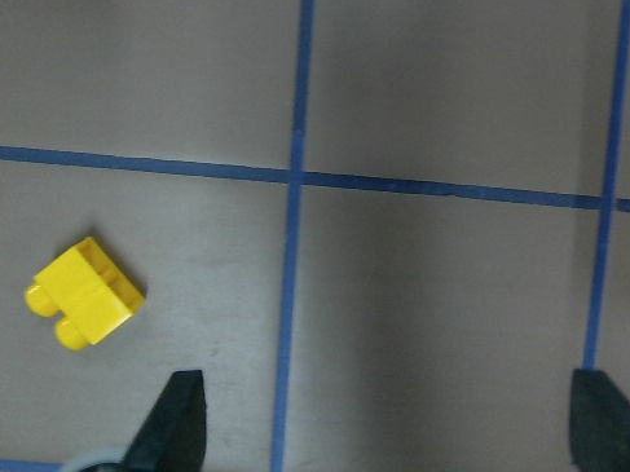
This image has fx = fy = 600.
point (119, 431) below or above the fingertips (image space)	Below.
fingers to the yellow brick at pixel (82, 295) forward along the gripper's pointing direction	25 cm.
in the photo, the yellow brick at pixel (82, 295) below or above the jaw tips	Above.
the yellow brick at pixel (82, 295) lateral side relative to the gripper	Left.
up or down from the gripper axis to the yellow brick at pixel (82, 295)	Down.
